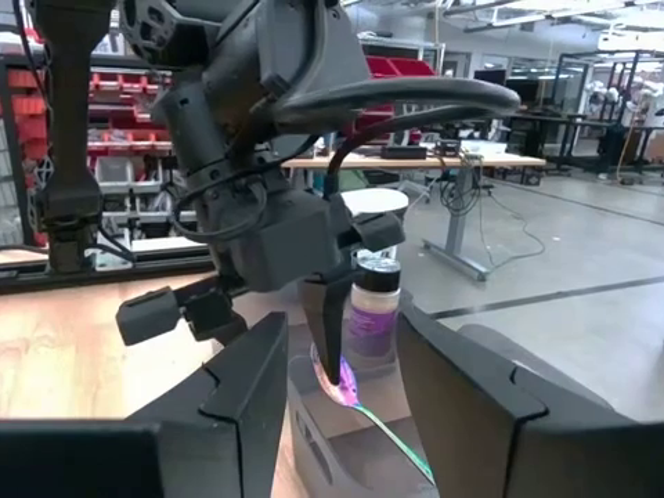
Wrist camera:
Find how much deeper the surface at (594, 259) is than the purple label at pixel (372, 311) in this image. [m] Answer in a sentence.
The difference in camera distance, the surface at (594, 259) minus the purple label at pixel (372, 311), is 3.03 m.
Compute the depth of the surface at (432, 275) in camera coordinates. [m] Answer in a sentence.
From where the picture was taken, the surface at (432, 275) is about 3.00 m away.
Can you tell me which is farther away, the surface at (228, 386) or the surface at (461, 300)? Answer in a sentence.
Seen from the camera, of the surface at (228, 386) and the surface at (461, 300) the further one is the surface at (461, 300).
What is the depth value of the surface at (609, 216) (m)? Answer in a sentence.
The camera sees the surface at (609, 216) at a depth of 4.75 m.
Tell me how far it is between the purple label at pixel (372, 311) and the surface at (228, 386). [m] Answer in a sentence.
The distance of the purple label at pixel (372, 311) from the surface at (228, 386) is about 0.37 m.
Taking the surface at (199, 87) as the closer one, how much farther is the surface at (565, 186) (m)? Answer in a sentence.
The depth of the surface at (565, 186) exceeds that of the surface at (199, 87) by 5.58 m.
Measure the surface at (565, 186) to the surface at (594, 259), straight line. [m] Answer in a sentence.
A straight line from the surface at (565, 186) to the surface at (594, 259) would be 2.71 m long.
